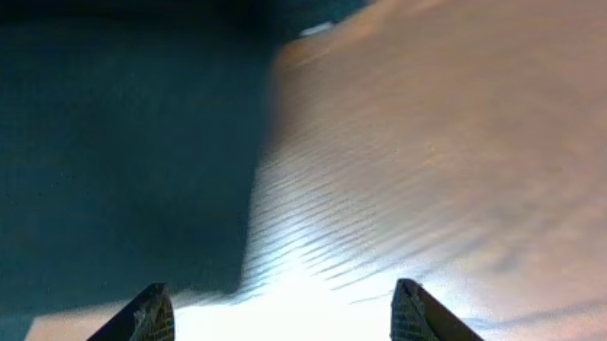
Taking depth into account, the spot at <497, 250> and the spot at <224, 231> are 182 millimeters apart.
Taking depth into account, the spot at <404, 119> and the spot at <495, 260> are 112 millimeters apart.
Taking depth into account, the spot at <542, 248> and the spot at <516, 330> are 59 millimeters apart.
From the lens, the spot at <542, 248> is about 316 millimeters away.
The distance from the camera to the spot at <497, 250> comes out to 318 millimeters.
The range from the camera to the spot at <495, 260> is 320 millimeters.
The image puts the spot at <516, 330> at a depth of 328 millimeters.
